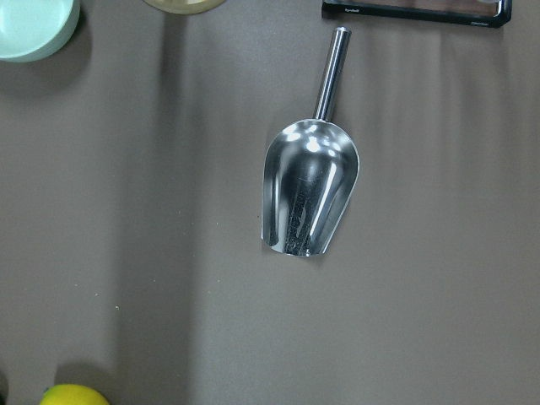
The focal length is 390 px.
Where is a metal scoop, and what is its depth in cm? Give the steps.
Position in the image: (312, 164)
Opposite edges: (283, 129), (358, 156)
Size in pixels = √((358 - 283)² + (156 - 129)²) = 80 px
Real size ≈ 8.2 cm
Distance from the camera = focal length · real size / size in pixels = 390 · 8.2 / 80 = 40.0 cm
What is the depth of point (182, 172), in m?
0.437
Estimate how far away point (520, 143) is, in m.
0.453
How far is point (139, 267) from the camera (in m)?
0.431
